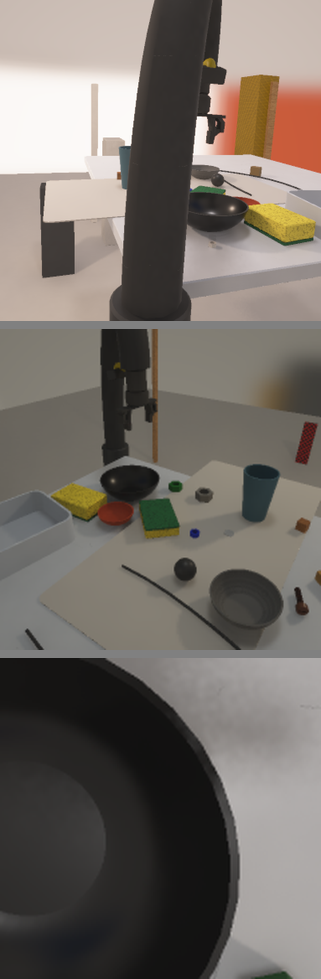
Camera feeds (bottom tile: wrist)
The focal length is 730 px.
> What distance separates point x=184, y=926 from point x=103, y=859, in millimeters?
42
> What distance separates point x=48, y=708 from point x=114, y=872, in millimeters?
66
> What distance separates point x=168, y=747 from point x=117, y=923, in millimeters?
75
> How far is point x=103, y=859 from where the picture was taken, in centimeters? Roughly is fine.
28
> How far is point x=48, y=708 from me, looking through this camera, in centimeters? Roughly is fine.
25
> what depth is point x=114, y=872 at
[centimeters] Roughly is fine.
28
